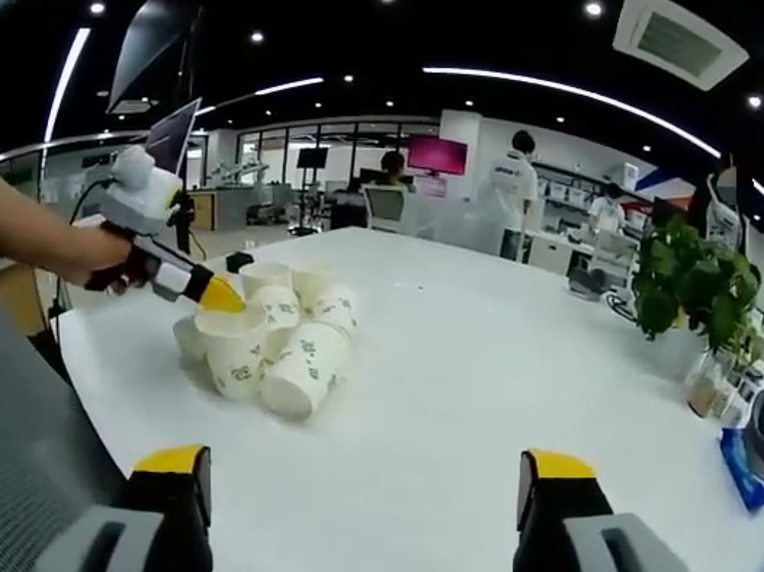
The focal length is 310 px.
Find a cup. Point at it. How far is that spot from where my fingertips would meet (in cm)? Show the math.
Where the fingertips would meet: pixel (387, 429), depth ≈ 12.8 cm
Cup: pixel (301, 378), depth ≈ 25.5 cm
Ahead = object depth − fingertip depth = 25.5 − 12.8 = 12.7 cm
Right of the fingertips ≈ -6.4 cm
Down from the fingertips ≈ 0.8 cm
Total distance = √(ahead² + right² + down²) = √(12.7² + (-6.4)² + 0.8²) = 14.2 cm
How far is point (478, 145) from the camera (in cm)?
433.5
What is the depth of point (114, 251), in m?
0.207
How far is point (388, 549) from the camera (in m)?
0.158
